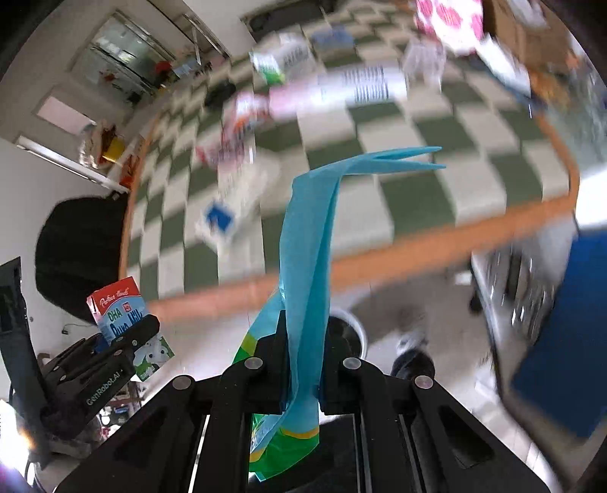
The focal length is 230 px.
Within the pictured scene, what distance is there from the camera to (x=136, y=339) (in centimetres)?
15.9

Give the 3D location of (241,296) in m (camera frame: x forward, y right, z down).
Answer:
(0.269, -0.072, 0.044)

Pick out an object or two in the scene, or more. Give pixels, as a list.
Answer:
- blue rice bag (307, 265)

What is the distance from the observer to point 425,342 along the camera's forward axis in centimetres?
77.8

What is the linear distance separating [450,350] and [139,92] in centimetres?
579.2

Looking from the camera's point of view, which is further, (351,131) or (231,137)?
(231,137)

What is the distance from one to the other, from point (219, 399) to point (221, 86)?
0.59 meters

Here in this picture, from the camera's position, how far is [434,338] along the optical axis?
2.519 feet

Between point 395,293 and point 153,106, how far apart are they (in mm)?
3974

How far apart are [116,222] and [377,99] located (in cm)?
107.1

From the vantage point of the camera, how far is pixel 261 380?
75 millimetres

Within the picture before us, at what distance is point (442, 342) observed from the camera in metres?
0.75

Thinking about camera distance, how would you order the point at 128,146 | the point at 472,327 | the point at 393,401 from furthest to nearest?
the point at 128,146 → the point at 472,327 → the point at 393,401

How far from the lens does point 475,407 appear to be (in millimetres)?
619

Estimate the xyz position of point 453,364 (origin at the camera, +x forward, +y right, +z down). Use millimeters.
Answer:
(711, 593, 415)

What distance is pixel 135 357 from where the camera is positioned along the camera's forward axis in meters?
0.15

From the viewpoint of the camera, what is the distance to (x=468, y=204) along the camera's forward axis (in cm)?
19.4

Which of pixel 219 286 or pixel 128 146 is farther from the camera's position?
pixel 128 146
